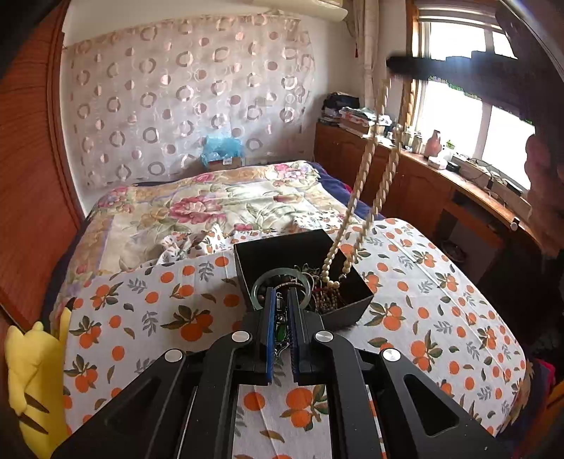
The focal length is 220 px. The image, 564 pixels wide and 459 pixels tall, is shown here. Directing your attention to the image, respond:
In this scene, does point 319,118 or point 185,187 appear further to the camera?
point 319,118

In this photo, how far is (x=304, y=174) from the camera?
134.3 cm

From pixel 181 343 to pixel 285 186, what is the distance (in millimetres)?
1098

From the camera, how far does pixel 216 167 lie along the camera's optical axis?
1.669 metres

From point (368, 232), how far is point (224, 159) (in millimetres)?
1620

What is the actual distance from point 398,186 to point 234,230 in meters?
1.186

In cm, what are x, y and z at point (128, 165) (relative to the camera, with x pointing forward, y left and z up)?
(150.0, 136.8, 67.1)

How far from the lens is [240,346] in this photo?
7.2 cm

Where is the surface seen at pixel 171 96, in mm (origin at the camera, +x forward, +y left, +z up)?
(1334, 916, 1193)

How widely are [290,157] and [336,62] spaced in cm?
119.5

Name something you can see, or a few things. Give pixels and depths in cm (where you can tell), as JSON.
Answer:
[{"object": "pearl necklace", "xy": [367, 166]}, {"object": "green stone", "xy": [281, 332]}, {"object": "cluttered wooden sideboard", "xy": [441, 177], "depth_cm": 101.2}, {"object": "orange-print sheet", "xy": [176, 293], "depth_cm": 26.6}, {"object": "pale green jade bangle", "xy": [263, 279]}, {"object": "floral quilt", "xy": [219, 201], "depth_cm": 104.3}]

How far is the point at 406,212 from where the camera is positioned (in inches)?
52.72

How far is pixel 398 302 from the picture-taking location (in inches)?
10.86

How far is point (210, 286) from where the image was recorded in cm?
28.3

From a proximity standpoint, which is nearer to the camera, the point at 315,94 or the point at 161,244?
the point at 161,244

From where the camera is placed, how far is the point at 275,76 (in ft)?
5.102

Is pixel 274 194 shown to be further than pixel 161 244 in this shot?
Yes

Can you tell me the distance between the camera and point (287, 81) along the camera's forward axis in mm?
1615
